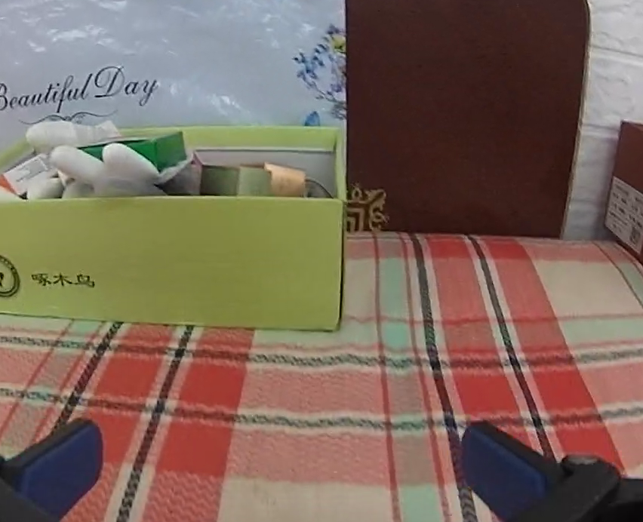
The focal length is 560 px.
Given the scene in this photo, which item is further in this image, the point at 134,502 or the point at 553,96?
the point at 553,96

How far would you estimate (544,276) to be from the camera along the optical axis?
412 millimetres

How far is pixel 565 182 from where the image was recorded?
1.563ft

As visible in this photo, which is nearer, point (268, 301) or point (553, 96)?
point (268, 301)

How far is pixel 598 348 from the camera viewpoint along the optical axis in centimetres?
33.7

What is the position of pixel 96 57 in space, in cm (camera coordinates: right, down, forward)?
(-18.7, -17.5, 42.6)

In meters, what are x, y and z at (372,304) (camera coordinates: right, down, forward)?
(0.035, 0.029, 0.379)

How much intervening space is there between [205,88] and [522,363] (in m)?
0.321

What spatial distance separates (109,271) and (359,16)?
276 millimetres

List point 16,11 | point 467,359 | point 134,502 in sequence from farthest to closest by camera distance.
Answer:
1. point 16,11
2. point 467,359
3. point 134,502

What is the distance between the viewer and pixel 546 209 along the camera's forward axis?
19.20 inches

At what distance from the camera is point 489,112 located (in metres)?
0.453

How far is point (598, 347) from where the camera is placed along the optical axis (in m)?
0.338

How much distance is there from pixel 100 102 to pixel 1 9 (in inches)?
5.26

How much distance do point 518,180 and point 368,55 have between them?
171mm

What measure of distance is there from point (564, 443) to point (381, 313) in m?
0.150

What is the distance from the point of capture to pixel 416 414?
11.40 inches

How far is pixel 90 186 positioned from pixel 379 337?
0.201m

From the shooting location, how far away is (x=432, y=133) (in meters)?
0.461

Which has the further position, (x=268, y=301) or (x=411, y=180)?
(x=411, y=180)

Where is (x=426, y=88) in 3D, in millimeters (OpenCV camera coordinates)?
(88, -143, 445)

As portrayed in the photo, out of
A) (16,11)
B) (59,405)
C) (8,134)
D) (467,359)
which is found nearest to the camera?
(59,405)

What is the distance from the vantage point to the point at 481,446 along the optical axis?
0.380ft
